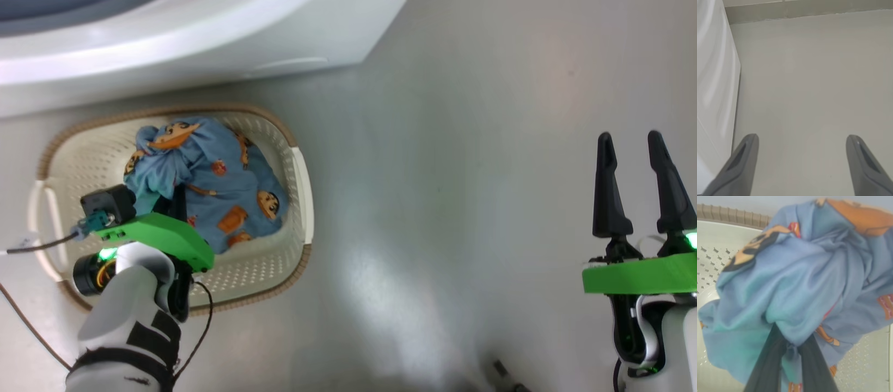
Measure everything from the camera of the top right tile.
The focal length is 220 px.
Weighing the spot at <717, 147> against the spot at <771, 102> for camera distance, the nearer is the spot at <717, 147>.
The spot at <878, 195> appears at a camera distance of 73 millimetres.
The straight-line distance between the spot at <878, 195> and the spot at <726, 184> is 53 millimetres.
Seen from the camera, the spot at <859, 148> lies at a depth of 96 millimetres.
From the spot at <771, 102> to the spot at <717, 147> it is 240 millimetres.
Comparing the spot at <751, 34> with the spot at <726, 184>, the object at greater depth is the spot at <751, 34>.
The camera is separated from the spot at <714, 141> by 387 millimetres.
